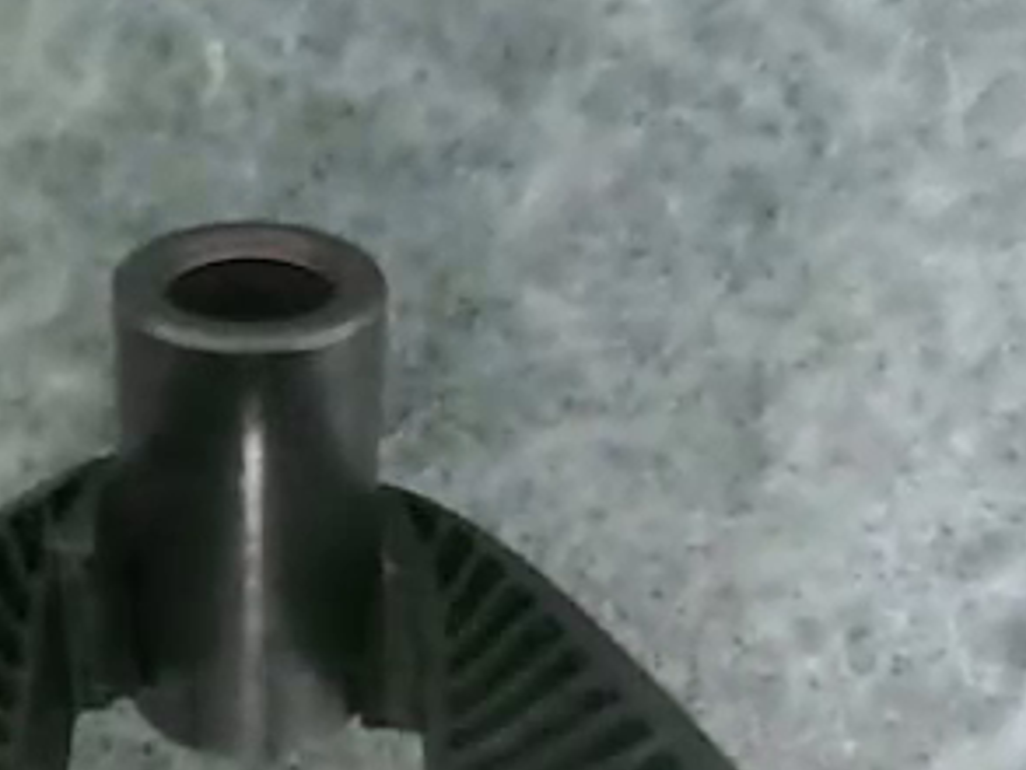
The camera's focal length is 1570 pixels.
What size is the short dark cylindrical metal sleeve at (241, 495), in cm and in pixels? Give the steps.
Actual size ≈ 4.0 cm
Opposite edges: (235, 754), (248, 225)
Apparent size = √((248 - 235)² + (754 - 225)²) = 529 px
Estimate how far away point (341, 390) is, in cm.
10.8
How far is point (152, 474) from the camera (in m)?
0.11
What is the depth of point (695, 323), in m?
0.14
